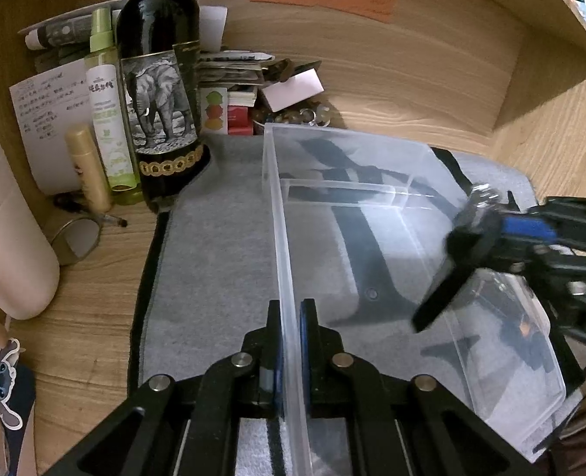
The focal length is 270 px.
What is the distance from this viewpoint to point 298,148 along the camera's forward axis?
22.7cm

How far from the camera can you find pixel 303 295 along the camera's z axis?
0.192 meters

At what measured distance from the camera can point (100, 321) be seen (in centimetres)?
16.3

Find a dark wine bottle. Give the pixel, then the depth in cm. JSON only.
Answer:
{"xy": [163, 90], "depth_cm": 16.0}

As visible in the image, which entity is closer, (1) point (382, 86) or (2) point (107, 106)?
(2) point (107, 106)

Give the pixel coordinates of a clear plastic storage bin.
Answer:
(353, 151)

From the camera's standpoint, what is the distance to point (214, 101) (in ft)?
0.817

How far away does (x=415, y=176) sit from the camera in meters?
0.253

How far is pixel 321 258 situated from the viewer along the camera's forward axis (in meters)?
0.217

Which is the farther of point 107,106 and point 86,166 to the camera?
point 86,166

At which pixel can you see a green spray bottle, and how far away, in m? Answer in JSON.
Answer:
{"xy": [109, 107], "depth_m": 0.177}

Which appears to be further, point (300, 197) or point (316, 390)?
point (300, 197)

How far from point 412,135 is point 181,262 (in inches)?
17.74

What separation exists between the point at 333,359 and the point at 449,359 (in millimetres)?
147

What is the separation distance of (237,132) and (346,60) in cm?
21.0

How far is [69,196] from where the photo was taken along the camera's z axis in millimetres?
243

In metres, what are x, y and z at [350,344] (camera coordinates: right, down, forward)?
(0.039, 0.073, 0.168)

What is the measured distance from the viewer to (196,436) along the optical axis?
47 millimetres

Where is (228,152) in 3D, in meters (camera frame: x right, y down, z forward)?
(-0.071, -0.094, 0.277)

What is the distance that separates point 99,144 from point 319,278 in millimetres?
246

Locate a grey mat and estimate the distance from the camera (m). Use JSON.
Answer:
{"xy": [215, 237], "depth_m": 0.218}
